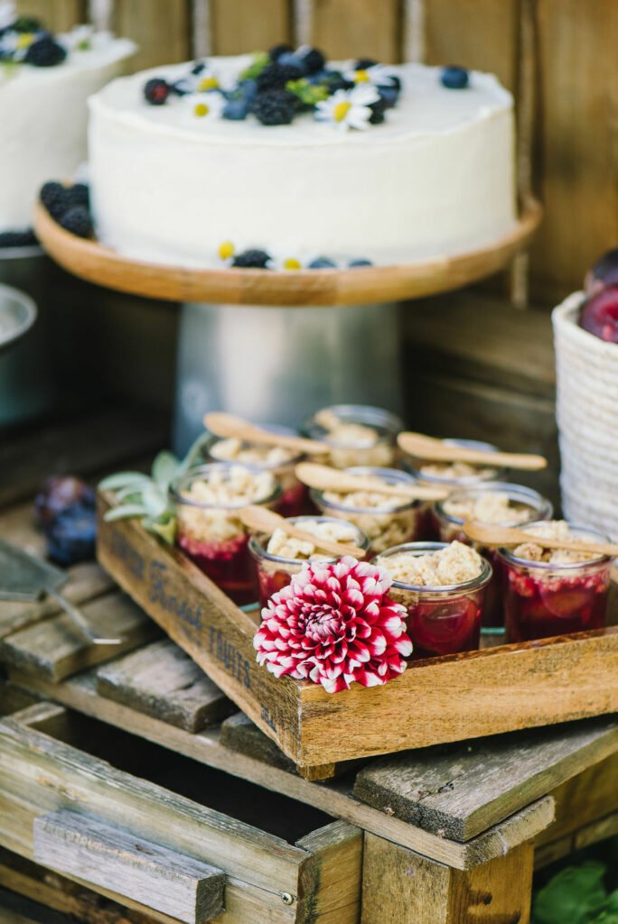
Work out how far the wooden spoon seen at (x=360, y=483) is from the white frosted cake seen at (x=301, y=163).

7.6 in

closer to camera: the white frosted cake seen at (x=301, y=163) or the surface at (x=327, y=725)?

the surface at (x=327, y=725)

Is the surface at (x=294, y=97) located more distant from the camera compared to the surface at (x=465, y=55)?

no

